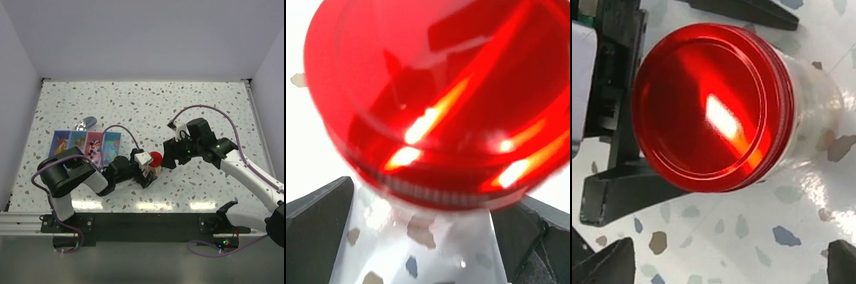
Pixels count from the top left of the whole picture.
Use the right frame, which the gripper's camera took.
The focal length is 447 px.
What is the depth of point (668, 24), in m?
0.297
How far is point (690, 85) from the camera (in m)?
0.166
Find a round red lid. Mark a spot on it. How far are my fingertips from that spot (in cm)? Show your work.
Where the fingertips would meet: pixel (729, 249), depth ≈ 14.9 cm
Round red lid: pixel (714, 104), depth ≈ 16.3 cm
Forward = object depth − fingertip depth = 16.3 − 14.9 = 1.4 cm
Right of the fingertips ≈ -0.6 cm
Down from the fingertips ≈ -5.1 cm
Distance = √(forward² + right² + down²) = √(1.4² + (-0.6)² + (-5.1)²) = 5.3 cm
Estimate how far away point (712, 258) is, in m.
0.311
